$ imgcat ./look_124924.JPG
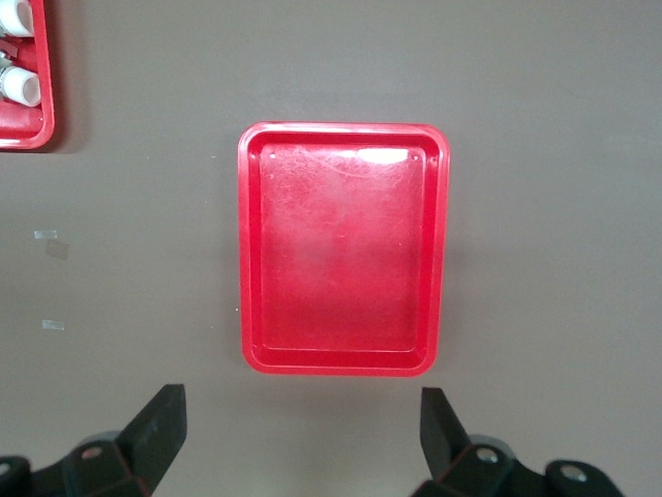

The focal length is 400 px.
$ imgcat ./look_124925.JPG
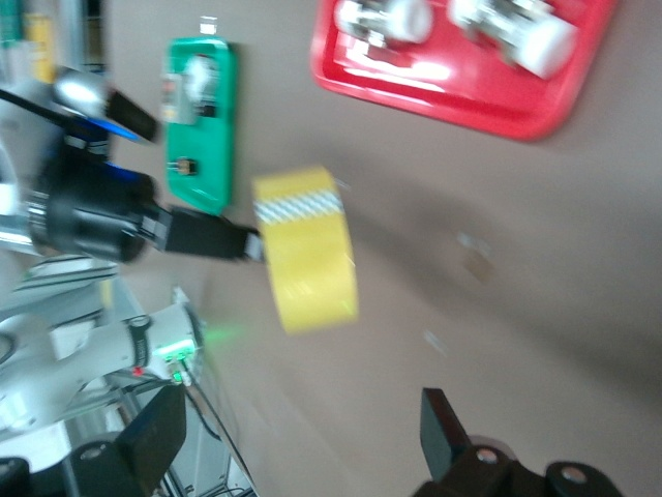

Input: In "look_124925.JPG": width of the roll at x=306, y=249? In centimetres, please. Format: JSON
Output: {"value_cm": 5.6}
